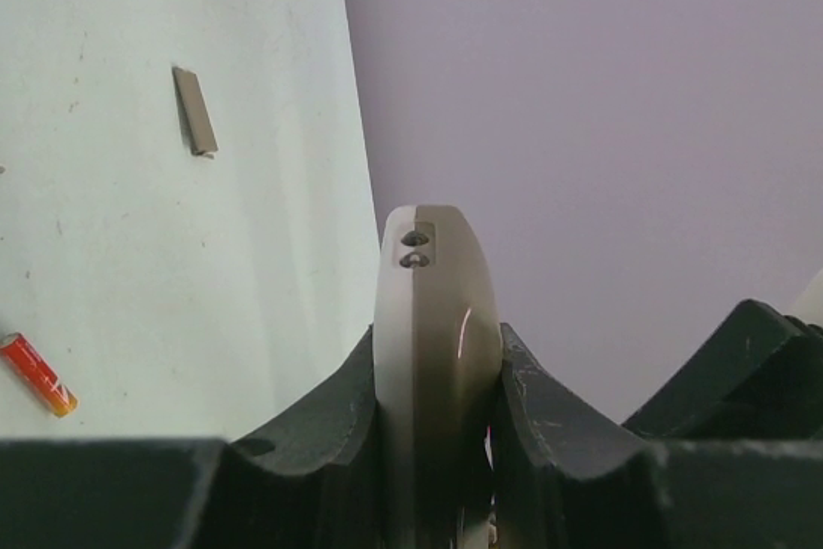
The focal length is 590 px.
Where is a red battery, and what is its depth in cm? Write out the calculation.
Pixel: (33, 374)
Edge pixels: (5, 338), (71, 412)
Size in the image = sqrt((71 - 5)^2 + (412 - 338)^2) = 99 px
Real size ≈ 4.4 cm
Distance = focal length * real size / size in the image = 590 * 4.4 / 99 = 26.2 cm
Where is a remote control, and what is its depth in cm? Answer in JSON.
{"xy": [431, 273], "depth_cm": 10.4}
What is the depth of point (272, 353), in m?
0.46
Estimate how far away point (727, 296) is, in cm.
74.8
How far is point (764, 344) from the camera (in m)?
0.18
